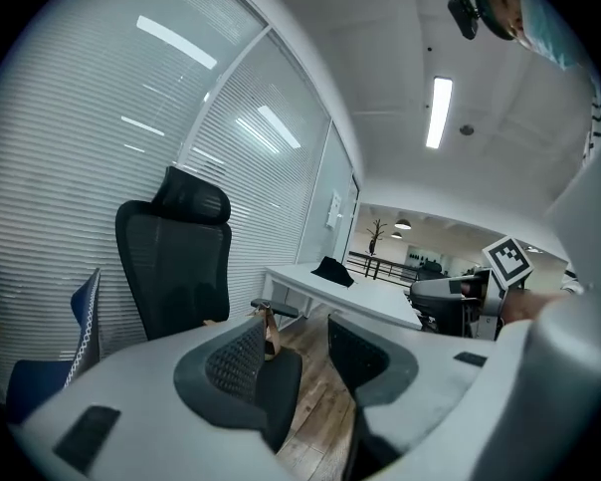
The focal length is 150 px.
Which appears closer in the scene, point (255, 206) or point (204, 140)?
point (204, 140)

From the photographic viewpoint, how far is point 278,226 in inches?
43.94

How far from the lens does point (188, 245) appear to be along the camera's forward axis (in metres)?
0.502

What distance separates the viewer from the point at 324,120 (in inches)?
52.58

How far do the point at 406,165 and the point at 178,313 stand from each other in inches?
165.62

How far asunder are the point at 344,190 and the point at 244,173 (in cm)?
182.4

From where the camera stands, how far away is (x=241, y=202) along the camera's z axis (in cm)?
79.8

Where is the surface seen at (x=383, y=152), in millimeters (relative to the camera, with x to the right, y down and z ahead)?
(1914, -2033, 2934)

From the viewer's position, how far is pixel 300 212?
1337 mm

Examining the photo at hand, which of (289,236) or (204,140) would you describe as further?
(289,236)

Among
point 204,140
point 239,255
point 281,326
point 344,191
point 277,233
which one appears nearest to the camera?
point 204,140

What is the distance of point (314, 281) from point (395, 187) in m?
3.150

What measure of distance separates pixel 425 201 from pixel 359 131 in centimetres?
197.7

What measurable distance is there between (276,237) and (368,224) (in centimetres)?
334.1

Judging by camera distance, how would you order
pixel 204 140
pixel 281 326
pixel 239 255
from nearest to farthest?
pixel 204 140 < pixel 239 255 < pixel 281 326

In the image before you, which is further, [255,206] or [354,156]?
[354,156]

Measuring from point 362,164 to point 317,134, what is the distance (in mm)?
2048

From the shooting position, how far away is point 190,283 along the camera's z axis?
49.5 centimetres

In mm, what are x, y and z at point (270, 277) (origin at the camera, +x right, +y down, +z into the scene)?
(-217, 264, 1045)

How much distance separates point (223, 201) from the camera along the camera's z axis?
0.619m

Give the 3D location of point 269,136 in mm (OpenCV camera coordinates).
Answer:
(-198, -656, 833)

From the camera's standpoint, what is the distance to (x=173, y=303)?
40.8 cm

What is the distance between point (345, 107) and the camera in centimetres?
167.3
